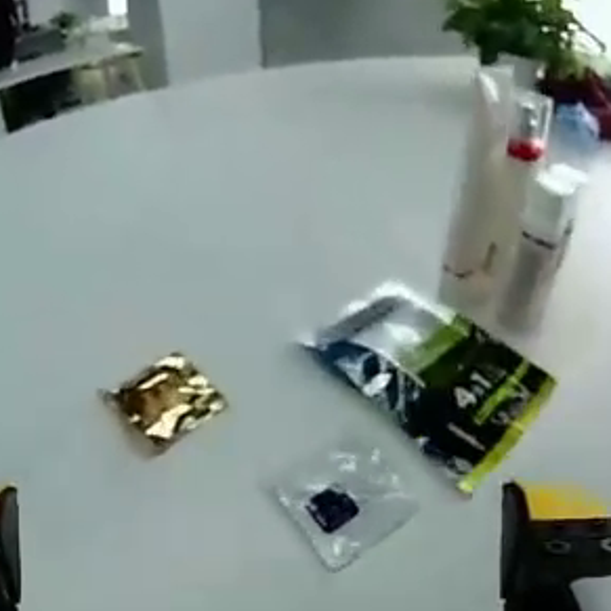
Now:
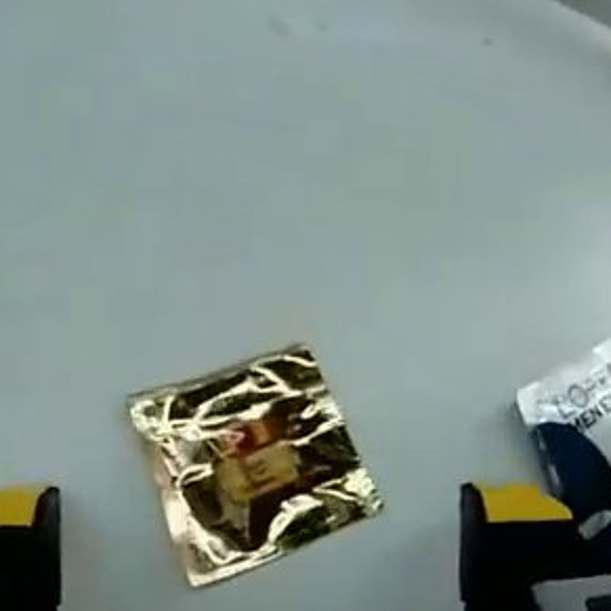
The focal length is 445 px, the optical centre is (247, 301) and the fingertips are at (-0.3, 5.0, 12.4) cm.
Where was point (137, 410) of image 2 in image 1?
[102, 396]
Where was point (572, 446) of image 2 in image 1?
[346, 348]
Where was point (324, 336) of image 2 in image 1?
[187, 344]
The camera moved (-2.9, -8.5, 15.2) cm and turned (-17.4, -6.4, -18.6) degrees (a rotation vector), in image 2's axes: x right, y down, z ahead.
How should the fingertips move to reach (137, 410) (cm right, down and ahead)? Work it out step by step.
Same point in image 1: (102, 396)
Lens distortion: small
With the camera's turn undone = (102, 396) rotated by (17.4, 6.4, 18.6) degrees = (155, 219)
Parallax in y = 219 - 410 = -191 px
Pixels from centre = 219 - 301 = -82 px
Depth = (focal length * move down - pixels from centre * move ahead) / parallax = (445 * (-8.5) - (-82) * 15.2) / (-191) = (-3782.5 - (-1246.4)) / (-191) = -2536.1 / (-191) = 13.3 cm
Right of the camera: about -3.4 cm
Down from the camera: about 3.4 cm
From the fingertips = (right, down, depth) - fingertips = (-3.4, 3.4, 13.3) - (-0.3, 5.0, 12.4) = (-3.1, -1.6, 0.9) cm
Between the fingers? maybe
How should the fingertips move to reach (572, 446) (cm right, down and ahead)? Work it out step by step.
Same point in image 1: (346, 348)
Lens distortion: too large to triangulate
Depth: about 13.5 cm
Right of the camera: about 12.9 cm
Down from the camera: about 5.7 cm
From the fingertips = (right, down, depth) - fingertips = (12.9, 5.7, 13.5) - (-0.3, 5.0, 12.4) = (13.2, 0.7, 1.1) cm
Between the fingers? no
